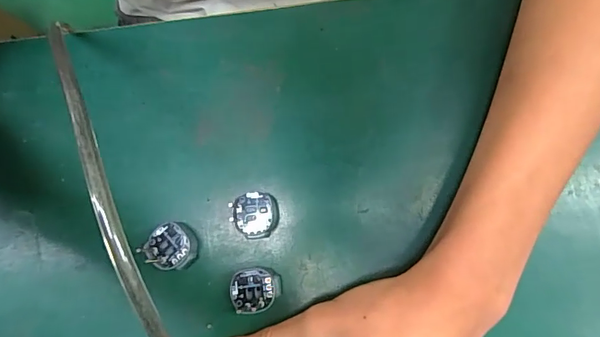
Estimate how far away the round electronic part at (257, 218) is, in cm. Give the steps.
Edge pixels: (229, 218), (279, 218)
True size ~ 3.0 cm
Size in pixels = 279 - 229 = 50 px
Focal length ~ 420 px
Depth = focal length * true size / size in pixels = 420 * 3.0 / 50 = 25.2 cm
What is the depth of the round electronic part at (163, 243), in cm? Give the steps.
Edge pixels: (135, 249), (198, 249)
True size ~ 3.8 cm
Size in pixels = 198 - 135 = 63 px
Depth = focal length * true size / size in pixels = 420 * 3.8 / 63 = 25.3 cm
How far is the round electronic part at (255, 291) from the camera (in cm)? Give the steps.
Edge pixels: (229, 290), (281, 290)
True size ~ 3.1 cm
Size in pixels = 281 - 229 = 52 px
Depth = focal length * true size / size in pixels = 420 * 3.1 / 52 = 25.0 cm
